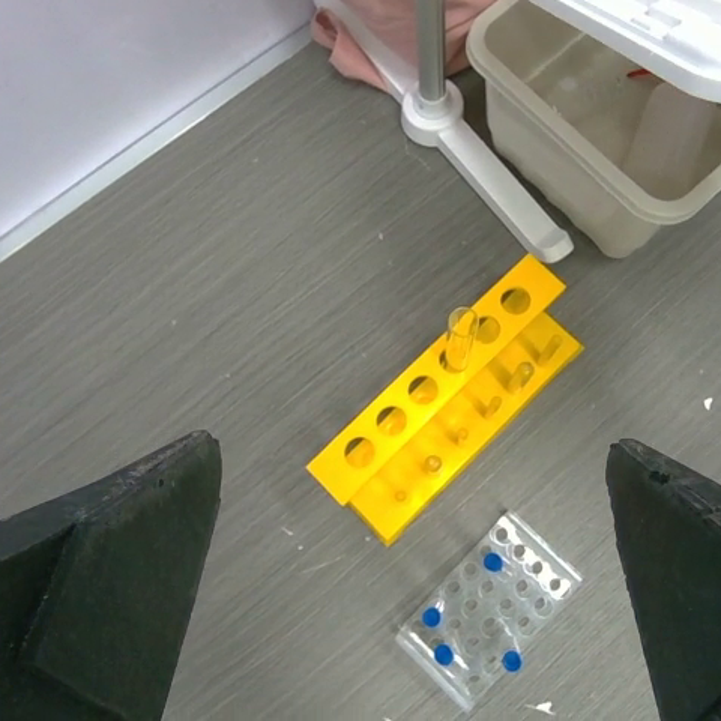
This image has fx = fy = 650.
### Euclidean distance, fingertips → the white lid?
9.8 in.

